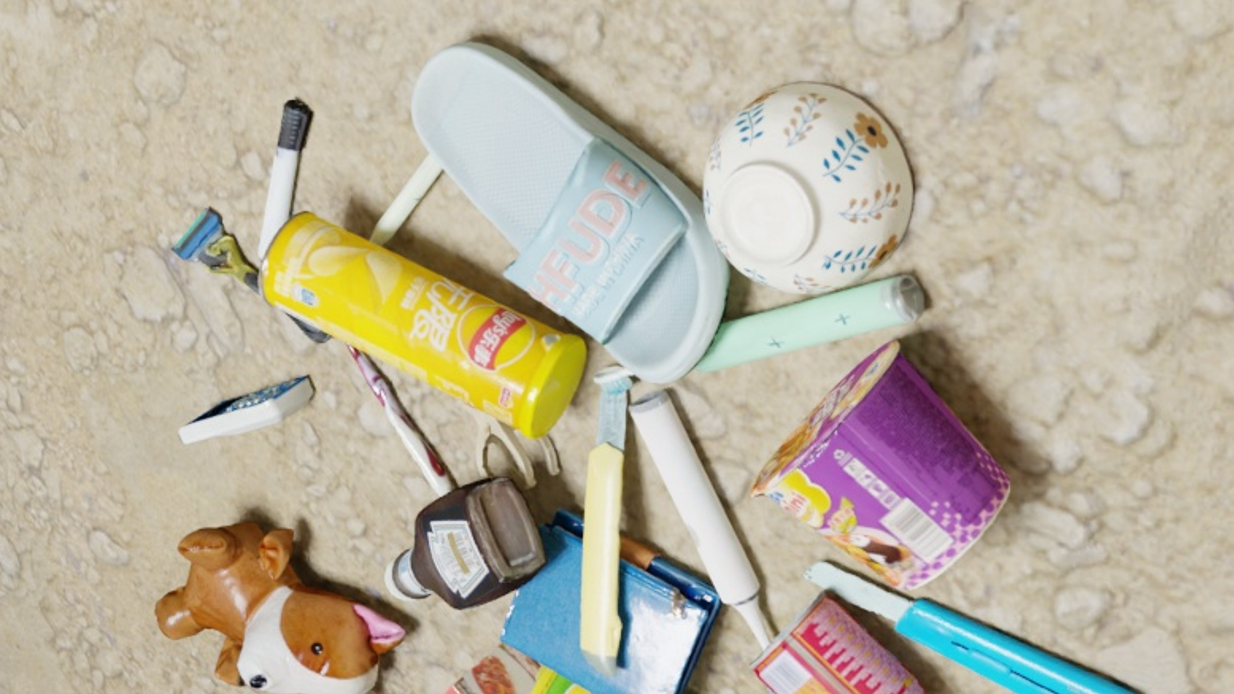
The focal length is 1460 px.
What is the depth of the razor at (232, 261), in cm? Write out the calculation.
Edges: (197, 216), (324, 342)
Real size parallel to the image plane ≈ 13.3 cm
Size in the image = √((324 - 197)² + (342 - 216)²) = 179 px
Depth = focal length × real size / size in the image = 1460 × 13.3 / 179 = 108.5 cm
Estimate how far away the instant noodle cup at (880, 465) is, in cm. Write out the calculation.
Edges: (897, 339), (756, 495)
Real size parallel to the image plane ≈ 11.3 cm
Size in the image = √((897 - 756)² + (495 - 339)²) = 210 px
Depth = focal length × real size / size in the image = 1460 × 11.3 / 210 = 78.6 cm
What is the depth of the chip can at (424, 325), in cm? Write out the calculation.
Edges: (265, 255), (575, 395)
Real size parallel to the image plane ≈ 22.1 cm
Size in the image = √((575 - 265)² + (395 - 255)²) = 340 px
Depth = focal length × real size / size in the image = 1460 × 22.1 / 340 = 94.9 cm
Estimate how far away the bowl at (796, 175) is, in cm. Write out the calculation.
Edges: (703, 187), (915, 189)
Real size parallel to the image plane ≈ 11.2 cm
Size in the image = √((915 - 703)² + (189 - 187)²) = 212 px
Depth = focal length × real size / size in the image = 1460 × 11.2 / 212 = 77.1 cm
